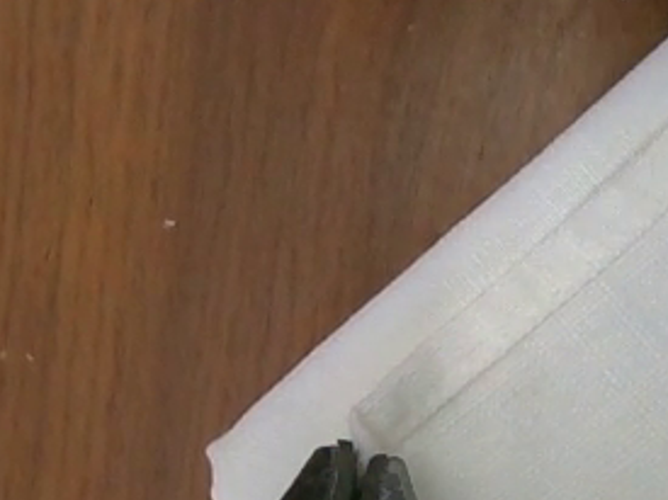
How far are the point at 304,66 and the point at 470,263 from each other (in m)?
0.05

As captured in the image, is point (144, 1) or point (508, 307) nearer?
point (508, 307)

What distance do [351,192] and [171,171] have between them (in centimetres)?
3.7

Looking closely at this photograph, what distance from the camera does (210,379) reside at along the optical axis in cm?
18.7

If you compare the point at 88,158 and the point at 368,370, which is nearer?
the point at 368,370

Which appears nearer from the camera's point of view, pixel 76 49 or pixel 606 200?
pixel 606 200

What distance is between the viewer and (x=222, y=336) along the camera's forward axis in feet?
0.61

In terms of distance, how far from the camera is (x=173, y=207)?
0.19m

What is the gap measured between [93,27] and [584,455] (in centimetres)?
12.5

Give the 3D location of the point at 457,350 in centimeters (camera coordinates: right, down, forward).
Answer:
(2.3, 1.8, 16.9)

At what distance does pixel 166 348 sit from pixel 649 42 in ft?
0.35

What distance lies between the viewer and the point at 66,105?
0.20 meters

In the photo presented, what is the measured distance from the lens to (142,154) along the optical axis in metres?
0.19

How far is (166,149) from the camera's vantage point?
0.621ft

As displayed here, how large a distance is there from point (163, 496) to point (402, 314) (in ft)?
0.20

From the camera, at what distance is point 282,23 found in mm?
182

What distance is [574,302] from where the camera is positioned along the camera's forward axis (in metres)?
0.16

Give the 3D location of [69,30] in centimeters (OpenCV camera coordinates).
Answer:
(-5.2, -4.3, 19.6)

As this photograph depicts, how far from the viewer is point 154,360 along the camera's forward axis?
0.625 ft

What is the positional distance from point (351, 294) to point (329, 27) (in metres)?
0.05

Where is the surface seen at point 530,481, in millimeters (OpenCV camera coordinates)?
(35, 42, 166)
